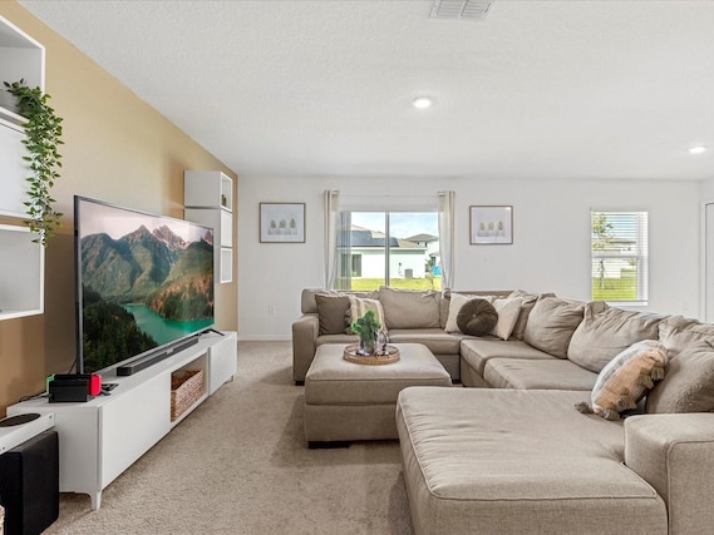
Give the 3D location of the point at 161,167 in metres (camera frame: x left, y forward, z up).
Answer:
(1.66, 3.46, 0.85)

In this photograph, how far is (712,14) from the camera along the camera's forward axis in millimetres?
1944

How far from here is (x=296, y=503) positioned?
1.85 m

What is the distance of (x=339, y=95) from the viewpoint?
2.95 m

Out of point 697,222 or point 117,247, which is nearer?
point 117,247

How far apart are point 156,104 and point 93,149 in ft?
2.83

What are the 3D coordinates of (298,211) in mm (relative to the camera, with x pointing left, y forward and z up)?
(832, 5739, 804)

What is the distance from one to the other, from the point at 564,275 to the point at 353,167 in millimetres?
3484

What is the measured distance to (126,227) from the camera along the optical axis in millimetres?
2418

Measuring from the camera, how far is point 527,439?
1.50m

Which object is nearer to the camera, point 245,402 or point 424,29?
point 424,29

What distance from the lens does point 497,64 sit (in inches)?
97.2

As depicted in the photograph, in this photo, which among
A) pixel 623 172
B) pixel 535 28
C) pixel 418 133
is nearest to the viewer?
pixel 535 28

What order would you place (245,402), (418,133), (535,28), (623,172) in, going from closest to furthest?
(535,28), (245,402), (418,133), (623,172)

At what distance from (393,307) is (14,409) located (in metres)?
3.07

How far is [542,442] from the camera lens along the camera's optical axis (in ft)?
4.82

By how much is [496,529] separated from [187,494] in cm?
150

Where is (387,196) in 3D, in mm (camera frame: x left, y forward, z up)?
(-441, 5778, 1032)

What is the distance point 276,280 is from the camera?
226 inches

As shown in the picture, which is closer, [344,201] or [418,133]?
[418,133]

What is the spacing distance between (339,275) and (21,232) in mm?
4222

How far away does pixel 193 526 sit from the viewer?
1707mm

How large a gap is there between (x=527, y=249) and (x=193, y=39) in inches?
200
